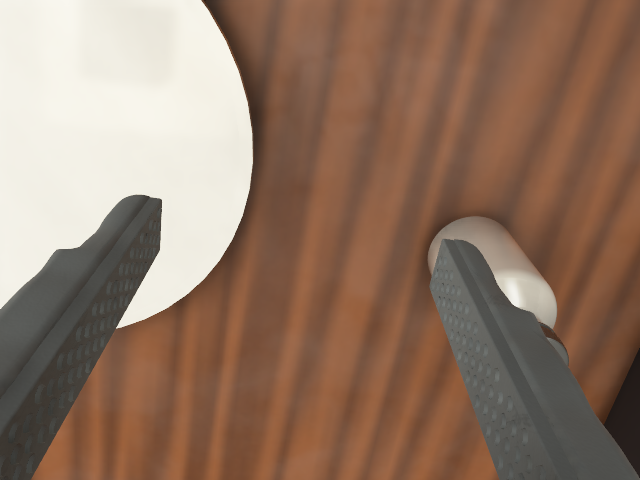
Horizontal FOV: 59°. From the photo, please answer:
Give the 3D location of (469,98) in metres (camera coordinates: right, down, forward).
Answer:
(0.087, -0.082, 0.331)

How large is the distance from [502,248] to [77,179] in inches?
9.63

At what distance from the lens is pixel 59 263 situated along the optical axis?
12.0 cm

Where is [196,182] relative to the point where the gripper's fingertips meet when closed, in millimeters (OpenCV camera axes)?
(-66, -35, 164)

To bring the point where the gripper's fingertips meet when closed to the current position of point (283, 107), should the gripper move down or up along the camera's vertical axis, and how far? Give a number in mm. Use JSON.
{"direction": "up", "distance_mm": 78}

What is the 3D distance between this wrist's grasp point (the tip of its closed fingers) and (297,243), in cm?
20.1

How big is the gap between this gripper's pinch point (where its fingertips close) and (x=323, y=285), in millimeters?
216

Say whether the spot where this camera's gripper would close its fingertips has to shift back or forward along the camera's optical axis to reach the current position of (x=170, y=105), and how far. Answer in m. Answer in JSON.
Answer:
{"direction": "forward", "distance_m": 0.145}

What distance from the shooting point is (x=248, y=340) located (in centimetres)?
40.0

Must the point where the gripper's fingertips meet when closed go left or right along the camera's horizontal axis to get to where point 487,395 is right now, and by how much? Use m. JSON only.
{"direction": "right", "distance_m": 0.040}

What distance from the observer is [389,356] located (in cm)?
40.7

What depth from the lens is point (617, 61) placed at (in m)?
0.323

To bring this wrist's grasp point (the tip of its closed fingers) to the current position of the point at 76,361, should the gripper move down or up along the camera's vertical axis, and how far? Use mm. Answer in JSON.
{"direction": "down", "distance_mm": 21}

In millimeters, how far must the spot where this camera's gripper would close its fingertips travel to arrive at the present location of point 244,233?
203

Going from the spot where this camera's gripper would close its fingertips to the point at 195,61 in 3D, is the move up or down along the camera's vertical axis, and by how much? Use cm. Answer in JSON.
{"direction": "up", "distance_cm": 9.6}

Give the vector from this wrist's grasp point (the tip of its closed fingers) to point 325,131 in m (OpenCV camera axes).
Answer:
(0.009, -0.066, 0.171)

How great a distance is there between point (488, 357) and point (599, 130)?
271mm

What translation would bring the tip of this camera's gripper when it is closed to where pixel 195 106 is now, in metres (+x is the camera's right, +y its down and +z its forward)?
(-0.063, -0.075, 0.145)

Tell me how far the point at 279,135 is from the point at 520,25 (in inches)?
5.83

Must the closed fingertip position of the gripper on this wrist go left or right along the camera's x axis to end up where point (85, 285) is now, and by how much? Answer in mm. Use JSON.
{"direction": "left", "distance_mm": 42}
